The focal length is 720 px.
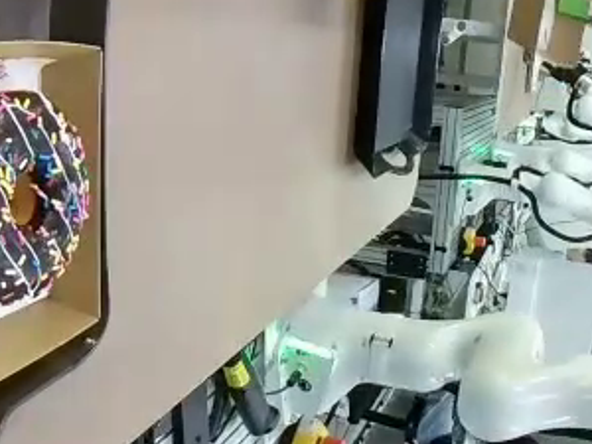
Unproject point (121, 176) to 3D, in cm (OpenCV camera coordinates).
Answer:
(-10.8, -2.8, 43.1)

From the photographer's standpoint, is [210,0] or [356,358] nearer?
[210,0]

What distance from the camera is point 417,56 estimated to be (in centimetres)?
102.0

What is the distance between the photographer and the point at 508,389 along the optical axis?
3.021ft

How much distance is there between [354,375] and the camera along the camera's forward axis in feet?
3.488

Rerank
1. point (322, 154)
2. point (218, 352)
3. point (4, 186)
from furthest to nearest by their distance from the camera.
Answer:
point (322, 154) → point (218, 352) → point (4, 186)

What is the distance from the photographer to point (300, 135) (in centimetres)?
68.2

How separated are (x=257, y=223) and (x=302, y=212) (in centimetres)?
10.5

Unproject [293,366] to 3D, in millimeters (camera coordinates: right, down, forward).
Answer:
(-7, 216, 1066)

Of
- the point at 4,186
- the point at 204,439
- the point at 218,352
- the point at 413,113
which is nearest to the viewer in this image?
the point at 4,186

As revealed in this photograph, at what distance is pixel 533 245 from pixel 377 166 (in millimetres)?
2382

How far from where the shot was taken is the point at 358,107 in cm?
81.7

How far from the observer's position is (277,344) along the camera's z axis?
3.460 ft

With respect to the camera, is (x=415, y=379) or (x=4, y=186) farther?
(x=415, y=379)

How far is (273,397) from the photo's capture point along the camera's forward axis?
3.421 ft

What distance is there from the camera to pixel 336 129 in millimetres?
771

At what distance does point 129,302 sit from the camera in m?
0.459

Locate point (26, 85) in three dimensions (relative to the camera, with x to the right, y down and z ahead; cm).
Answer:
(-13.3, -6.7, 33.1)

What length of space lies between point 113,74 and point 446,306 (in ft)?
8.259

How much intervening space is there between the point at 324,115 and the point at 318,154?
1.62 inches

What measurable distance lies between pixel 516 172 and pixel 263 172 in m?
2.583

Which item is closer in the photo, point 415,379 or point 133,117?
point 133,117

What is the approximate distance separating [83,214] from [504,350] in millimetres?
784
